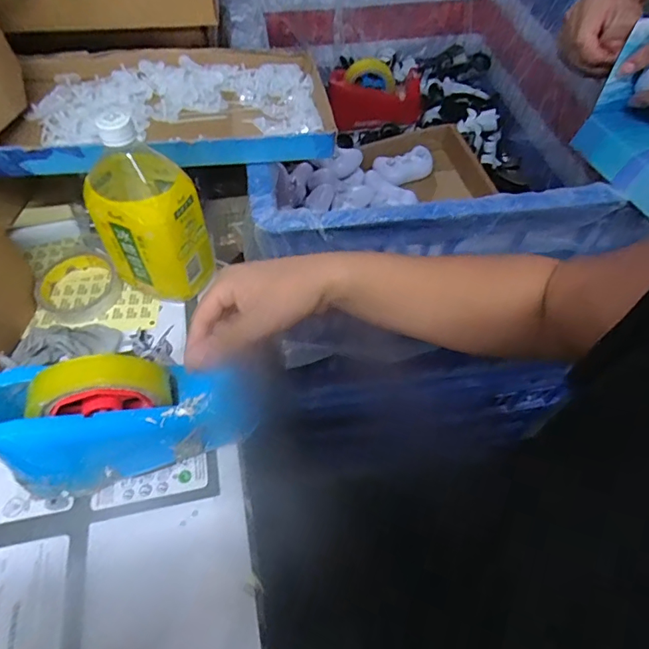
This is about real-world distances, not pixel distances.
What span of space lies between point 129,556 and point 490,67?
3.951 ft

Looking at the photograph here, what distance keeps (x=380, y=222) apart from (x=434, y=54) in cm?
91.2

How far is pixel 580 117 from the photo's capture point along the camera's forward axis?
0.893 metres

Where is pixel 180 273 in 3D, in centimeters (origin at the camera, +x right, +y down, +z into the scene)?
(-15.0, -5.3, 47.8)

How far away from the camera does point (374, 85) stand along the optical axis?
96.6cm

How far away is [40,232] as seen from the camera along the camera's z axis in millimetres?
583

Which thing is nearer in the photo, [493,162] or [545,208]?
[545,208]

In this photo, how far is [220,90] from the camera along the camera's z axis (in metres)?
0.583

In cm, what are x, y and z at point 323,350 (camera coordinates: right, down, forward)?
(-0.1, 3.4, 62.1)

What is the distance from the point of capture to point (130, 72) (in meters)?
0.572

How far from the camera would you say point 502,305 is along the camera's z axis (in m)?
0.374

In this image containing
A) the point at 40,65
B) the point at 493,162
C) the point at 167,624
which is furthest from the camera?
the point at 493,162

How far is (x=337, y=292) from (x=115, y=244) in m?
0.244

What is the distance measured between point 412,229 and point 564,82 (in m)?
0.583

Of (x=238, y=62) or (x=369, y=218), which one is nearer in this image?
(x=369, y=218)

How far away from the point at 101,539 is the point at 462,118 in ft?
3.343

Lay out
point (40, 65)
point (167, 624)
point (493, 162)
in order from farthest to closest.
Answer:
point (493, 162)
point (40, 65)
point (167, 624)

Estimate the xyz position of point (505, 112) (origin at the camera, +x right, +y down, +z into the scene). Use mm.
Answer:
(418, -492, 1078)

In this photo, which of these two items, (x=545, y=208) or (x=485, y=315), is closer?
(x=485, y=315)

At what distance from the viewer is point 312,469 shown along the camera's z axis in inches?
24.88

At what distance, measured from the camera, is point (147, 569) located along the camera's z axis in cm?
36.8

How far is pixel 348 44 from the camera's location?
3.483 feet

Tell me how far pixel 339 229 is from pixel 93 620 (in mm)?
389
